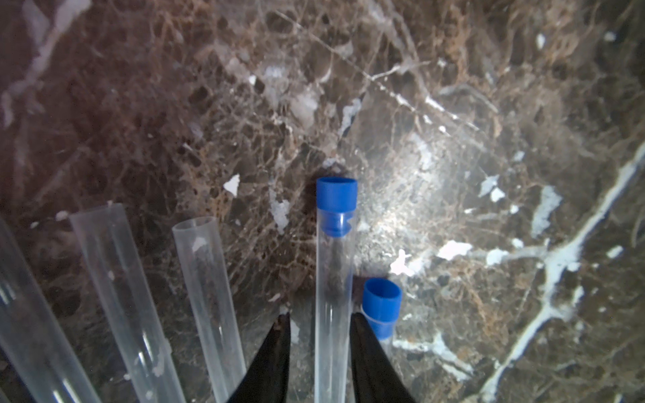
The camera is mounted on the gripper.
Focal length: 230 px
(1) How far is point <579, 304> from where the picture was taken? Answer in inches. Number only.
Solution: 4.3
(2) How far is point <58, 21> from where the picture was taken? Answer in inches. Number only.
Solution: 3.1
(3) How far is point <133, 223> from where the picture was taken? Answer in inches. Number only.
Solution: 3.7
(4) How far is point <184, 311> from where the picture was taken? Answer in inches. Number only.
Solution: 4.0
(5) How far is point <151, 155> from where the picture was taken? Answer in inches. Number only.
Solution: 3.5
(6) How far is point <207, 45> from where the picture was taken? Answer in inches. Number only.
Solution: 3.2
